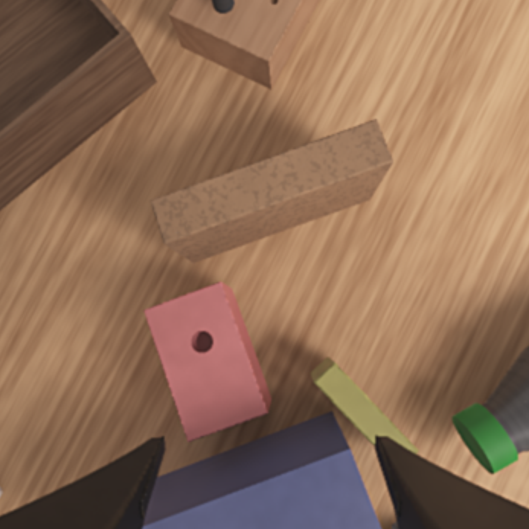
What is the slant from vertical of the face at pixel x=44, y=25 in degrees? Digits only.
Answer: 90
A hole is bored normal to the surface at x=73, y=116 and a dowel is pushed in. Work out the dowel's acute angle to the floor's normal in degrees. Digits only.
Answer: 90
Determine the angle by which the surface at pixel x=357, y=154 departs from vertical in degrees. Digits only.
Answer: 90
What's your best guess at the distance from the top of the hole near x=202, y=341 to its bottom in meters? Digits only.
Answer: 0.01
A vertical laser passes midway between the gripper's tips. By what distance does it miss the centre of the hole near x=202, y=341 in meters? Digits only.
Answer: 0.04
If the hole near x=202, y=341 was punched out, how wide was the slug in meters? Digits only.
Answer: 0.01
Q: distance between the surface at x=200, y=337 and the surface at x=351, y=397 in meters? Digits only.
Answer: 0.08
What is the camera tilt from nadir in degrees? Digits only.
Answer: 9
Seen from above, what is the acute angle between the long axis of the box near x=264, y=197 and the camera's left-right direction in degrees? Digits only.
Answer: 19
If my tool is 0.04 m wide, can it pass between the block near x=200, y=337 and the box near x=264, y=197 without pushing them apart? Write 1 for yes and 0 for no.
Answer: 0
